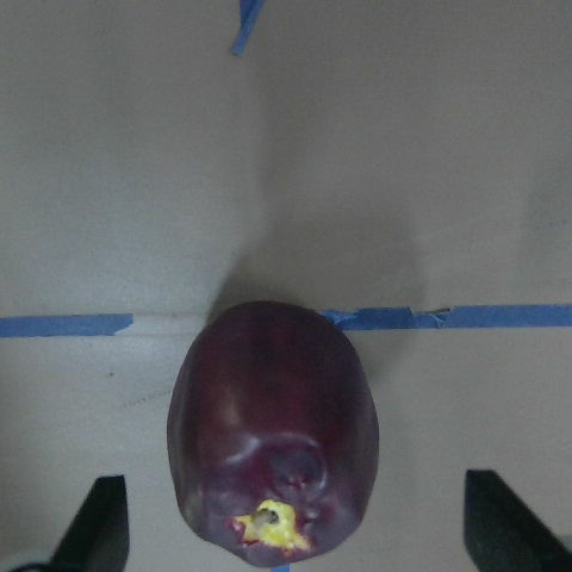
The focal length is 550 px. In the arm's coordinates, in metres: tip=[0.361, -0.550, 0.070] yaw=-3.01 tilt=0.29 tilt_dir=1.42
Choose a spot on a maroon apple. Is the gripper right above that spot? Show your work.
Maroon apple: pixel (274, 428)
Spot straight below the gripper: (292, 485)
Error right in the picture: about -0.005 m
Error up in the picture: about 0.016 m
Picture right, in the arm's axes = (cos(yaw), sin(yaw)) = (cos(-3.01), sin(-3.01)) = (-0.991, -0.131)
Picture up, in the arm's axes = (-sin(yaw), cos(yaw)) = (0.131, -0.991)
Move = error right * picture right + error up * picture up = -0.005 * (-0.991, -0.131) + 0.016 * (0.131, -0.991) = (0.007, -0.015) m
New position = tip + move = (0.361, -0.550) + (0.007, -0.015) = (0.368, -0.565) m
Length of the move = sqrt(0.007^2 + (-0.015)^2) = 0.017 m
Lined up (within 0.02 m)? 0.017 < 0.02, so yes
